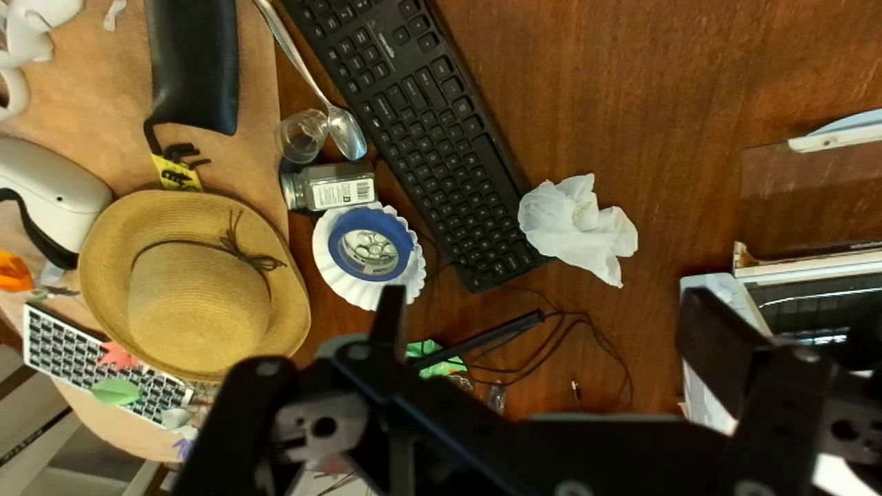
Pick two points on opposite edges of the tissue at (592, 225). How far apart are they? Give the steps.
Physical span ≈ 15.7 cm
Endpoints: (524, 195), (638, 246)
Span in pixels = sqrt((638 - 524)^2 + (246 - 195)^2) = 125 px
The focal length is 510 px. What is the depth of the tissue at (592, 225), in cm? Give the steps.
Depth = focal length * physical span / span in pixels = 510 * 15.7 / 125 = 64.1 cm
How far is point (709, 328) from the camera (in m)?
0.140
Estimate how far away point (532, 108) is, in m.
0.569
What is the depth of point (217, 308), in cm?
64.4
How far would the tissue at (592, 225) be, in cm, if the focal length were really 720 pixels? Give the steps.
Depth = focal length * physical span / span in pixels = 720 * 15.7 / 125 = 90.4 cm
